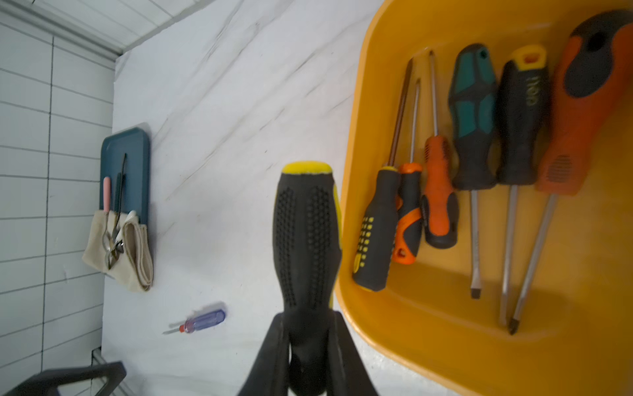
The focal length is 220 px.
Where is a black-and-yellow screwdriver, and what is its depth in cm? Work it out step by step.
Location: (374, 249)
Endpoints: (366, 288), (412, 62)
Size in the image = √((412 − 366)² + (288 − 62)²) = 231 px
True size ≈ 18.9 cm
Depth = focal length × true size / size in the image = 220 × 18.9 / 231 = 18.0 cm
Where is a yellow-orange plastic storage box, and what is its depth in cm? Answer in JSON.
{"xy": [568, 353], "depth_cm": 13.6}
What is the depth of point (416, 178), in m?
0.185
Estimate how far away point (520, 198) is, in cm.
16.3
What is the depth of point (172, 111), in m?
0.415
